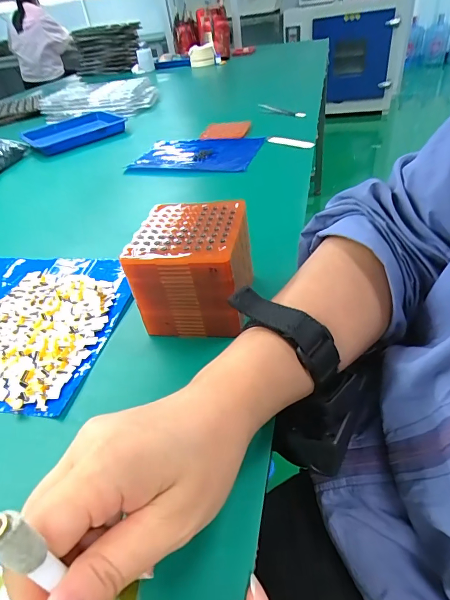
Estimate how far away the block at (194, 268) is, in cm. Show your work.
Opposite edges: (185, 203), (185, 337)
Actual size ≈ 11.4 cm
Size in the image = 337 − 203 = 134 px
Focal length ≈ 360 px
Distance from the camera = focal length × actual size / size in the image = 360 × 11.4 / 134 = 30.6 cm
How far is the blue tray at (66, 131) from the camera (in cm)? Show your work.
Opposite edges: (30, 147), (124, 118)
Actual size ≈ 22.2 cm
Size in the image = √((124 − 30)² + (147 − 118)²) = 98 px
Distance from the camera = focal length × actual size / size in the image = 360 × 22.2 / 98 = 81.6 cm
